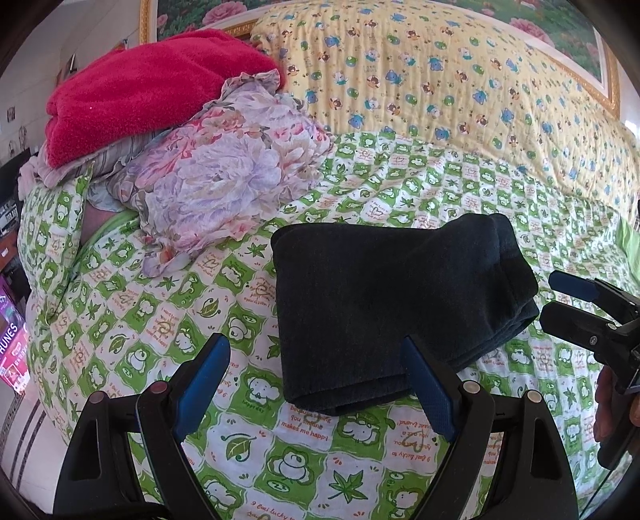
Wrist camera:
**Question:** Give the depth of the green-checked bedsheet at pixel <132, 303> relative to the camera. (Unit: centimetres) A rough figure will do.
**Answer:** It's roughly 22 centimetres from the lens.

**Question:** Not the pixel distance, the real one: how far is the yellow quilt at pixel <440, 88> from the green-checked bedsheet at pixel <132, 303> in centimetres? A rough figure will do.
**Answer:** 67 centimetres or so.

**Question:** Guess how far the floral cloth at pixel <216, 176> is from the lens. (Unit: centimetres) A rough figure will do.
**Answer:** Estimated at 32 centimetres.

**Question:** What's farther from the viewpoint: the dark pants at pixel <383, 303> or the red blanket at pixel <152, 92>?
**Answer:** The red blanket, I'd say.

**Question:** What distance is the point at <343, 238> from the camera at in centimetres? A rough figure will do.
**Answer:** Roughly 21 centimetres.

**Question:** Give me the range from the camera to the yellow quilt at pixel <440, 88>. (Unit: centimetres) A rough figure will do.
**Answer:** Maybe 38 centimetres.

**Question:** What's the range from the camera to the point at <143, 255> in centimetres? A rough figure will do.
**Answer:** It's roughly 29 centimetres from the lens.

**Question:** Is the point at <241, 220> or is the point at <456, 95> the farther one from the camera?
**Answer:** The point at <456, 95> is further away.

